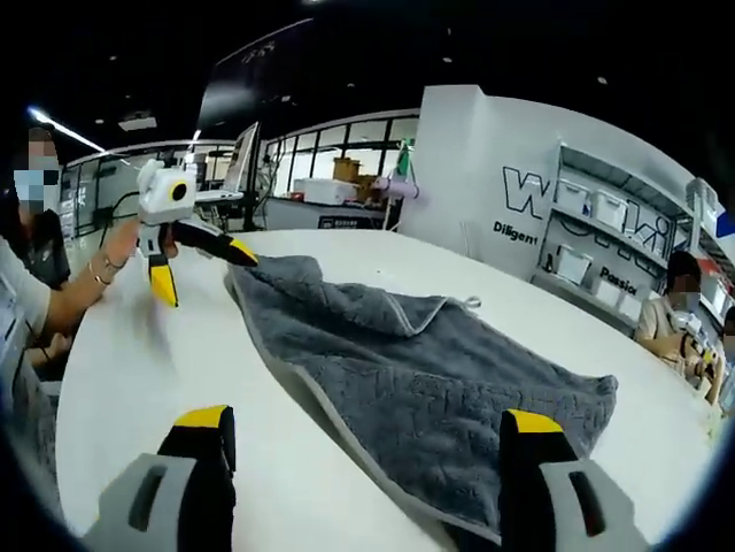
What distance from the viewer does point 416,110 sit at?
2.507 m

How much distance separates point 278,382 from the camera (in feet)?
0.648

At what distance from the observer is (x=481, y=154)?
1.996m

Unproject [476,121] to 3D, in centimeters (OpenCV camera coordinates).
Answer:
(114.0, -187.3, 190.9)

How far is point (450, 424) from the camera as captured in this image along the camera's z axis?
172 millimetres

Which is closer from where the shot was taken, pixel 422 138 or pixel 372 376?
pixel 372 376

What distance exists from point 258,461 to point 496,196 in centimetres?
256.5

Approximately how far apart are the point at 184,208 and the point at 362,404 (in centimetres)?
31.3

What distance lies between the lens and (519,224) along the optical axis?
192.0 centimetres

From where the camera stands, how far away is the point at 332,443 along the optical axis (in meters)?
0.153

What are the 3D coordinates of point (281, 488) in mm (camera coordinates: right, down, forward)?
(-56, 123, 110)

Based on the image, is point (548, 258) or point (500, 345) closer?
point (500, 345)

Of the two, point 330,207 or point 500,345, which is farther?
point 330,207

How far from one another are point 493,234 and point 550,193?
0.751m

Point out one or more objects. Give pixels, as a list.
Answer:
- towel (436, 368)

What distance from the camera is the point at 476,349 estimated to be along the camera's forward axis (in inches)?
11.59

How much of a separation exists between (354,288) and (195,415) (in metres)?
0.261

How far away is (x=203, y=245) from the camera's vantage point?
0.906ft
